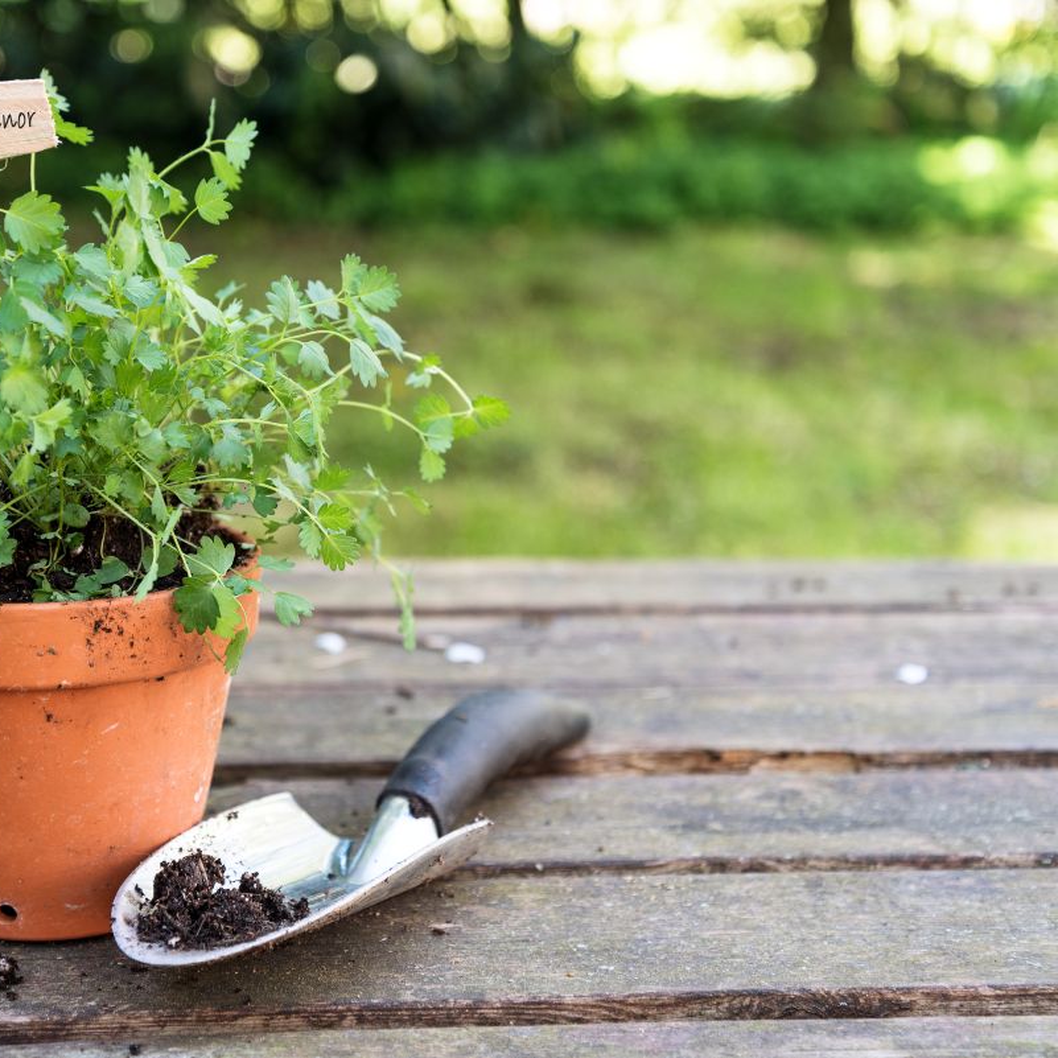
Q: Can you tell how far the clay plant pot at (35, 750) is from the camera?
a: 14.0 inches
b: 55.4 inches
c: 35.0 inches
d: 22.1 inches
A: c
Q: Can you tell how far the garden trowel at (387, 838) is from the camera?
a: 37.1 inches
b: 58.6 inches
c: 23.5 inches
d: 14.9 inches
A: a
